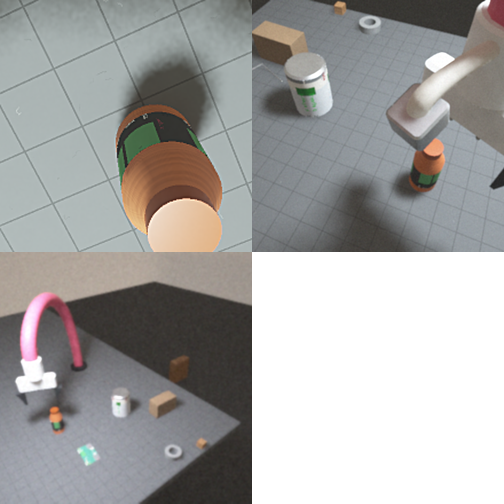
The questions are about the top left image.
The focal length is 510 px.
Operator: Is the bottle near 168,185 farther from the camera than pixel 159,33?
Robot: No
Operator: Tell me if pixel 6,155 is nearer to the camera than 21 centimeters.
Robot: No
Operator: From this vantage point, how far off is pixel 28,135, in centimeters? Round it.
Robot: 30 centimeters
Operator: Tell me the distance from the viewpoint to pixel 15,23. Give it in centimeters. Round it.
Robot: 28 centimeters
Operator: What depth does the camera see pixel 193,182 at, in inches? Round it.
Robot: 9 inches
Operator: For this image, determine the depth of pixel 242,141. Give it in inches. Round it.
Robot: 12 inches
